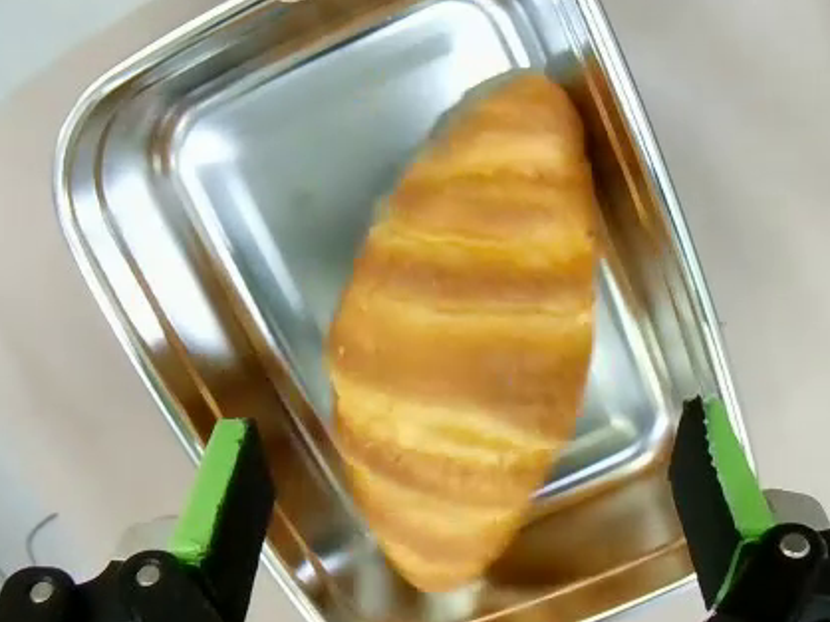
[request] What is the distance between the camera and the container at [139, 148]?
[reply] Maybe 18.1 cm.
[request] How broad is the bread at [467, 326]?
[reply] About 6.3 cm, judging by the image.
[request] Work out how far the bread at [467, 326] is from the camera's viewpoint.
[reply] Depth: 16.6 cm.
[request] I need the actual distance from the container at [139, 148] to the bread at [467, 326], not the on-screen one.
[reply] Looks like 9.7 cm.
